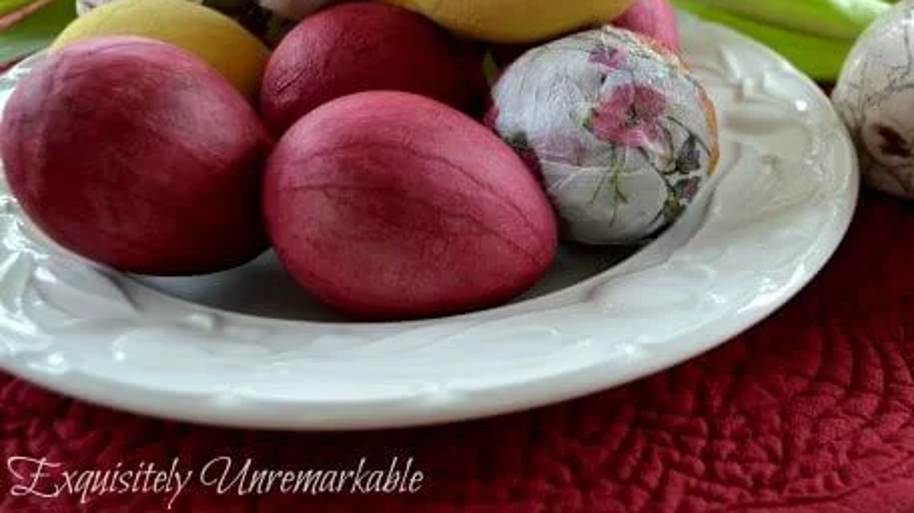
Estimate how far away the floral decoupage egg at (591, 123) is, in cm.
39.2
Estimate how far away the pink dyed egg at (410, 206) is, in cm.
35.4
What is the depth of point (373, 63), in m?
0.412
